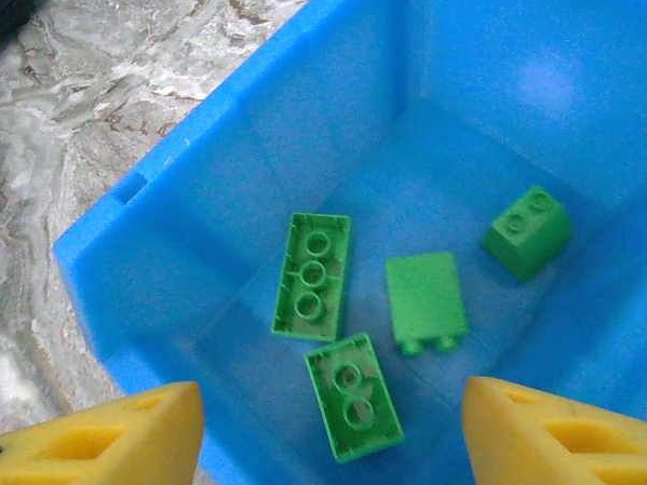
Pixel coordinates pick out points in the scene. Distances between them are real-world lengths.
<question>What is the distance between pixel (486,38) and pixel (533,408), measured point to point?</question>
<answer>Around 6.9 in.</answer>
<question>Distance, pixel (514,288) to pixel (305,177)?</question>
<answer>Around 4.8 in.</answer>
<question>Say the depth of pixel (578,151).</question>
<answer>Around 8.1 in.</answer>
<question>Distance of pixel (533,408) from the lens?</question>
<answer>Around 2.9 in.</answer>
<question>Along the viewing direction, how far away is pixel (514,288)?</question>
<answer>Around 8.5 in.</answer>
